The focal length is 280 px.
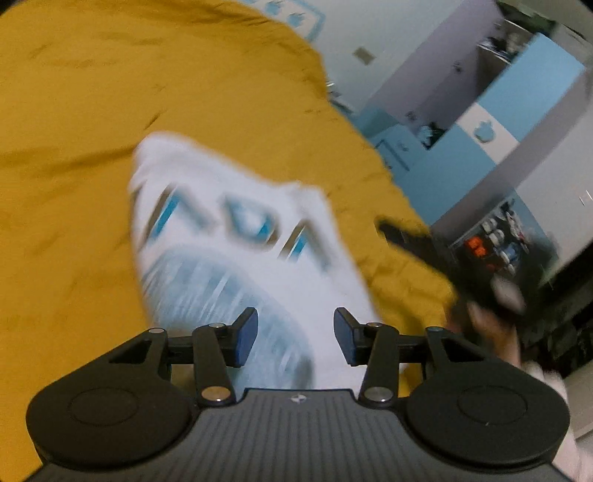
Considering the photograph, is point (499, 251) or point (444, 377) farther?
point (499, 251)

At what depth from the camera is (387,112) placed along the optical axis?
1698 millimetres

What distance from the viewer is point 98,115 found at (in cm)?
31.0

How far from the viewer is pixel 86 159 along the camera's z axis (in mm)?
256

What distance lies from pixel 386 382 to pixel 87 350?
20.7 cm

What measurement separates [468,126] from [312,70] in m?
0.979

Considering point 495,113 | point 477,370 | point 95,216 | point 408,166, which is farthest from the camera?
point 408,166

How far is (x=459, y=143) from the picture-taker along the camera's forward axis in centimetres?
138.4

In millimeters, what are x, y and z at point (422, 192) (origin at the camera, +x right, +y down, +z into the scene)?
(801, -387, 1627)

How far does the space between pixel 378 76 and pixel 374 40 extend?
309 mm

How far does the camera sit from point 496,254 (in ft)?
4.894

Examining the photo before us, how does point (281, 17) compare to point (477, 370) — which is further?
point (281, 17)

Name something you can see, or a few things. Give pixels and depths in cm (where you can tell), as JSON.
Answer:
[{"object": "mustard bedspread", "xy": [93, 130], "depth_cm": 28.7}, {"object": "white garment", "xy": [237, 237]}]

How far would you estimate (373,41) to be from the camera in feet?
5.078

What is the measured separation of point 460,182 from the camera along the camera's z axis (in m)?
1.398

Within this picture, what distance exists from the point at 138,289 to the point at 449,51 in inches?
83.23

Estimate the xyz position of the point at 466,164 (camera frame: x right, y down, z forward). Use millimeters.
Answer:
(992, -524, 1356)

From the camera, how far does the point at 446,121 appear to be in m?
1.748
